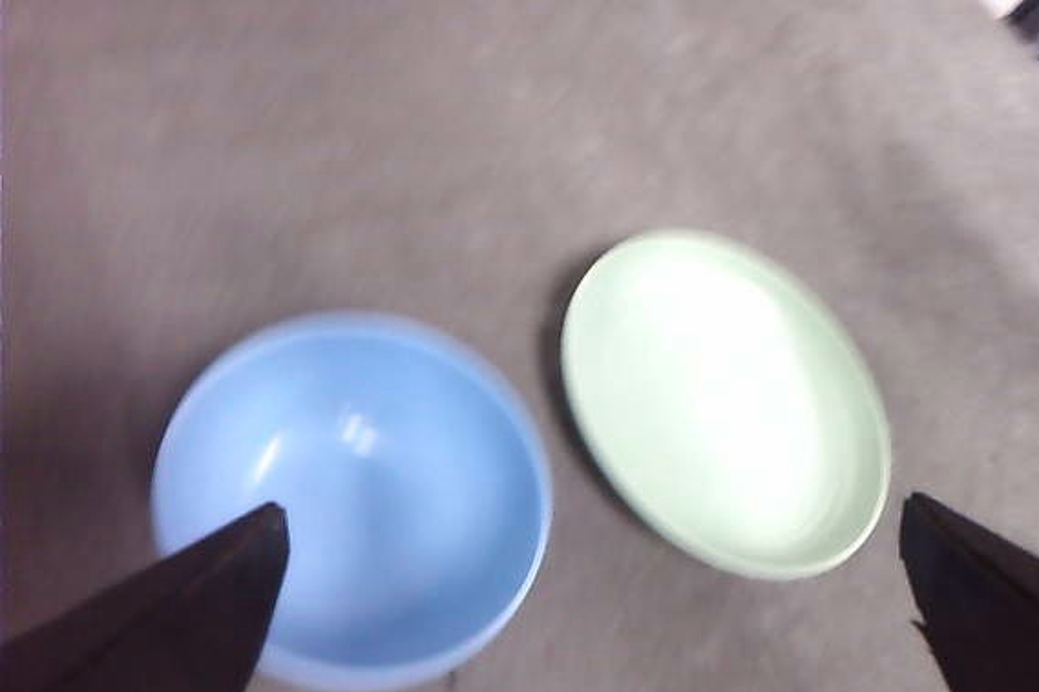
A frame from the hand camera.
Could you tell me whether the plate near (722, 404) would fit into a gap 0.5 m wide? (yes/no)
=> Yes.
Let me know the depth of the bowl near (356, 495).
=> 0.338 m.
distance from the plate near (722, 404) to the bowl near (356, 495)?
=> 0.205 m.
